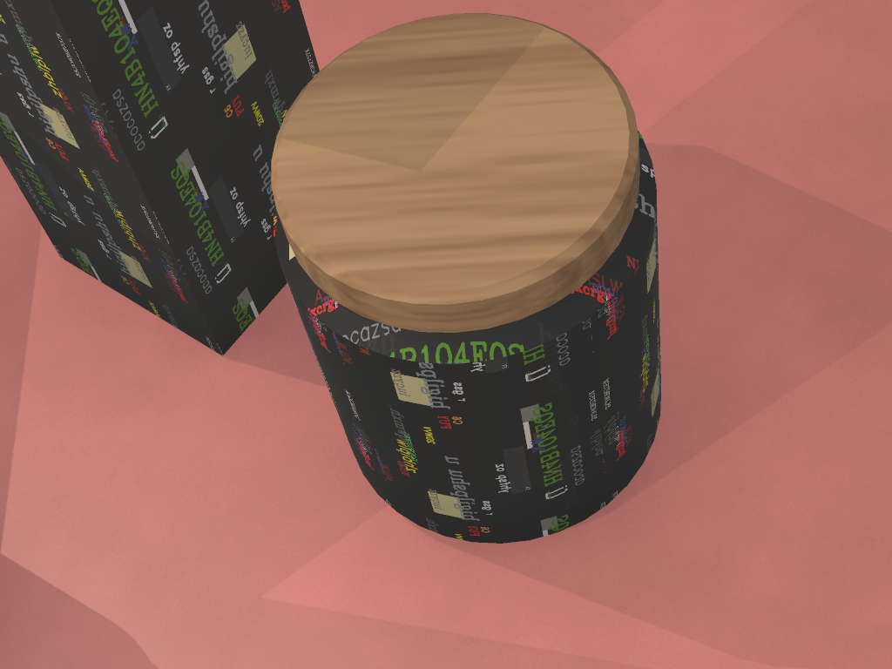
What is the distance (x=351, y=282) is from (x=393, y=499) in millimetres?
104

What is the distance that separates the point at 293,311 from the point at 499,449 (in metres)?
0.12

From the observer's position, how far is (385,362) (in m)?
0.34

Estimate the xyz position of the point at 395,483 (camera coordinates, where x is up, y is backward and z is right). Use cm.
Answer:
(-3.9, -39.9, -1.3)

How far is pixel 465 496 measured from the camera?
1.270 ft

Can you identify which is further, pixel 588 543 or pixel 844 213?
pixel 844 213

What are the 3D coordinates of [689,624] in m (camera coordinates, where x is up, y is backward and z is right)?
(-0.075, -0.397, 0.063)

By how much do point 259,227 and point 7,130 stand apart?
74 mm

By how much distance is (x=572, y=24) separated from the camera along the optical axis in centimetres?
51.3

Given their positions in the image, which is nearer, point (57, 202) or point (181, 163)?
point (181, 163)

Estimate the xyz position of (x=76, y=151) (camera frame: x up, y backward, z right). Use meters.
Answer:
(0.048, -0.400, -0.096)

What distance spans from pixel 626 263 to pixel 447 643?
4.85 inches

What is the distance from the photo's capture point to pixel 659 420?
16.92 inches

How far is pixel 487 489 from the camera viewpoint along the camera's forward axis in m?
0.38

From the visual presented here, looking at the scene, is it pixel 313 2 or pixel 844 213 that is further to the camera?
pixel 313 2

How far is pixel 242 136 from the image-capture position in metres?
0.42

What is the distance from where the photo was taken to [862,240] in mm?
453

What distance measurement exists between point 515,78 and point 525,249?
0.05m

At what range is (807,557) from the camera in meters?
0.40

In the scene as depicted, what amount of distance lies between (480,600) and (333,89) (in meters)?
0.14

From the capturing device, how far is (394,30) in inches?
14.12

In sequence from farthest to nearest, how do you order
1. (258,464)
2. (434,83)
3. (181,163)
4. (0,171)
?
1. (0,171)
2. (258,464)
3. (181,163)
4. (434,83)

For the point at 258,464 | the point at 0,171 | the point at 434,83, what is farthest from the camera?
the point at 0,171
